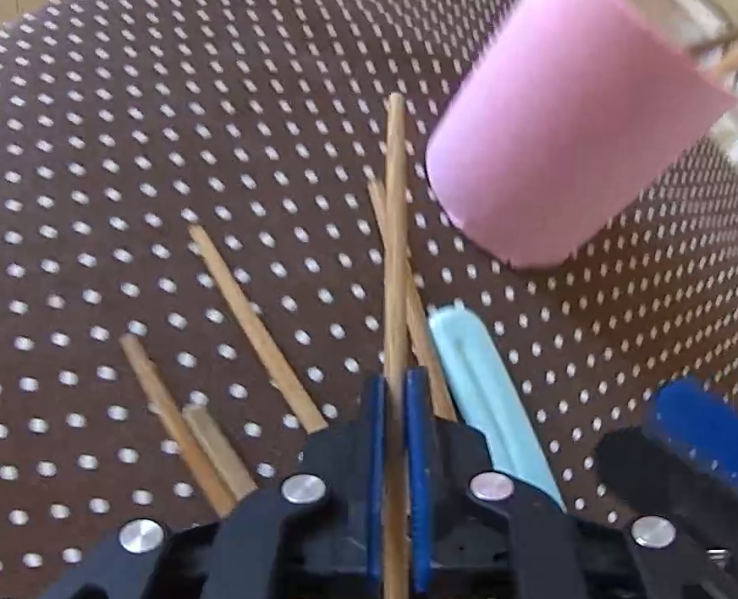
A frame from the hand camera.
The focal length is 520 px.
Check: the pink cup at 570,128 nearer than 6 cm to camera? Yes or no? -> no
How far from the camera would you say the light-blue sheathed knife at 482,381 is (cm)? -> 16.3 cm
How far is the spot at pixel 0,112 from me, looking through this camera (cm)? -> 14.8 cm
